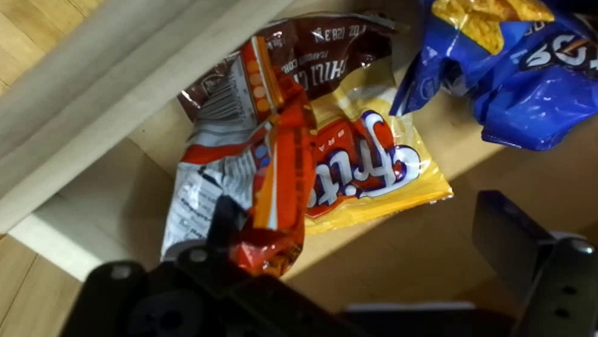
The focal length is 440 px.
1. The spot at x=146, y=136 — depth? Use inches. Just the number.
9.0
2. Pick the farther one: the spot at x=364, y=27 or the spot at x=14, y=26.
spot at x=14, y=26
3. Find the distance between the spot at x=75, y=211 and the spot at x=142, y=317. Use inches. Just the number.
3.3
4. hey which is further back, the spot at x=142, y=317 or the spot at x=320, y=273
spot at x=320, y=273
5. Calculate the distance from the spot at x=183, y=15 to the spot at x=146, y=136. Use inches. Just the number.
5.0
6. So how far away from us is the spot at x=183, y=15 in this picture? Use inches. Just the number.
4.5
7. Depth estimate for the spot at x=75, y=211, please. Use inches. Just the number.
6.6
